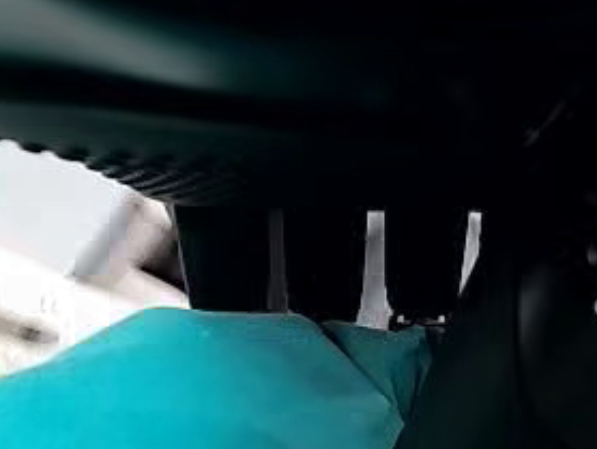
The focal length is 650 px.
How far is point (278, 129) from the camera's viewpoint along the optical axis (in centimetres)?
6.0

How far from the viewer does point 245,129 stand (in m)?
0.06

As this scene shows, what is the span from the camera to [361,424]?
0.10 m

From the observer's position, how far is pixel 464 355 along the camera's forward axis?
0.07 meters

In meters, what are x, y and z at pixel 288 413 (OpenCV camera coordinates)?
(-0.002, 0.031, 0.103)

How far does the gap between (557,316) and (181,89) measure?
0.124 feet

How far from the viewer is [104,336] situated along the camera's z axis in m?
0.12

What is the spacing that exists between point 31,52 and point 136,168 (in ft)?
0.05

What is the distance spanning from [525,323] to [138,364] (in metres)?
0.07

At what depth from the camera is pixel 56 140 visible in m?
0.07

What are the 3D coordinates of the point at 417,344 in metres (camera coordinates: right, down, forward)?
(0.022, 0.022, 0.118)

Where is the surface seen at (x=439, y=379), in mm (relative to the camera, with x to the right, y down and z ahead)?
(16, 17, 69)

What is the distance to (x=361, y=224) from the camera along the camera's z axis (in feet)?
0.45

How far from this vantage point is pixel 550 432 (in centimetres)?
5.8

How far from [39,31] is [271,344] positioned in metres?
0.07

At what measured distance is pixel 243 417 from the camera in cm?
10.1
